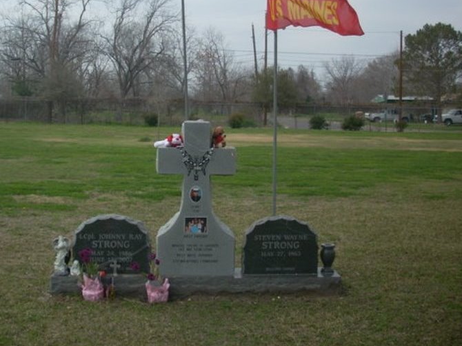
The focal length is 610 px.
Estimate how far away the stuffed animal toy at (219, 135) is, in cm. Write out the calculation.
Edge pixels: (218, 126), (218, 147)
True span ≈ 23.8 cm
Span in the image = 147 − 126 = 21 px
Depth = focal length × true span ÷ span in the image = 610 × 23.8 ÷ 21 = 691.3 cm
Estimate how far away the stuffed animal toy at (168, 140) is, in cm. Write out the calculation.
Edge pixels: (154, 142), (183, 141)
True span ≈ 32.0 cm
Span in the image = √((183 − 154)² + (142 − 141)²) = 29 px
Depth = focal length × true span ÷ span in the image = 610 × 32.0 ÷ 29 = 673.1 cm
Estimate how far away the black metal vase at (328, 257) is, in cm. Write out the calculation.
Edge pixels: (327, 243), (327, 276)
True span ≈ 34.7 cm
Span in the image = 276 − 243 = 33 px
Depth = focal length × true span ÷ span in the image = 610 × 34.7 ÷ 33 = 641.4 cm
